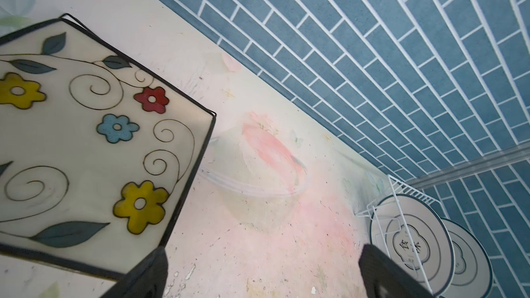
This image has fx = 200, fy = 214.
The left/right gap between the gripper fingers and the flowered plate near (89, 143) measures 0.17 meters to the left.
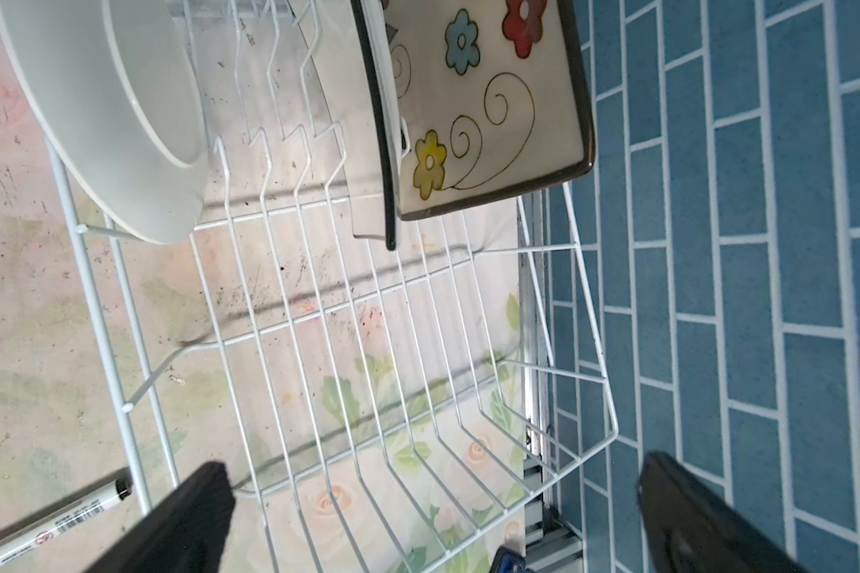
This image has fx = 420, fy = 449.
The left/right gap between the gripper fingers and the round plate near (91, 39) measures 0.14 meters to the left.
